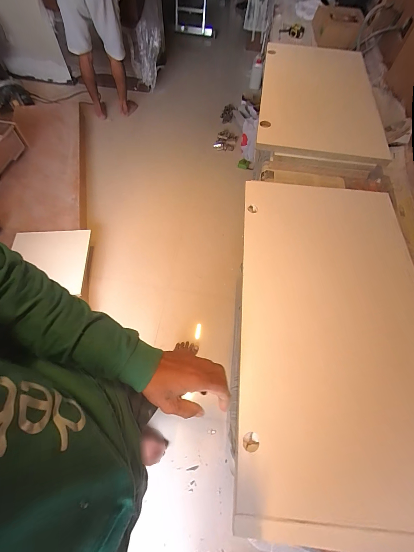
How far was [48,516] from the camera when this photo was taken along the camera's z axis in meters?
0.22

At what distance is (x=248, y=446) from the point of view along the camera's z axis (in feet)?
1.32

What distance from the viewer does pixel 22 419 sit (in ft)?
0.73

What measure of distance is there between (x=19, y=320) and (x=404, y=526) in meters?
0.60

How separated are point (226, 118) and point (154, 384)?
2282mm

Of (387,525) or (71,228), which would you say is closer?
(387,525)

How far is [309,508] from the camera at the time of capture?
0.38 m

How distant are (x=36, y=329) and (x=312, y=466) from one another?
0.49 m

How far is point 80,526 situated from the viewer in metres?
0.25

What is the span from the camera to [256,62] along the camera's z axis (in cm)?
194.2

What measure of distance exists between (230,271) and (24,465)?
1301 mm

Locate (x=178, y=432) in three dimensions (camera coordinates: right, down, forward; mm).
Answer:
(-125, 686, 1095)

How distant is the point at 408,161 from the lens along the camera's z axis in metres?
0.76

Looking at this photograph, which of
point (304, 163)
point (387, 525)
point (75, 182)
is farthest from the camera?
point (75, 182)

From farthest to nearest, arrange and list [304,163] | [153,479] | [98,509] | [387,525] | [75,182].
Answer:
[75,182], [153,479], [304,163], [387,525], [98,509]

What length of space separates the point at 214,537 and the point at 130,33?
3006mm

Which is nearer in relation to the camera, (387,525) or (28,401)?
(28,401)

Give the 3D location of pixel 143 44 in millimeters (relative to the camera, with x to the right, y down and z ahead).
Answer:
(-482, -1774, 1910)

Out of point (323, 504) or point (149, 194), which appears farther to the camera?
point (149, 194)

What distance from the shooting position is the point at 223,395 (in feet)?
1.26

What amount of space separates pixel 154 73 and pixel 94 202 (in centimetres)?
123.3

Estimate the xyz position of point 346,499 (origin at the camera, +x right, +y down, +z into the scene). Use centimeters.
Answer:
(21.4, 34.5, 38.4)

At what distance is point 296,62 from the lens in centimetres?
92.4
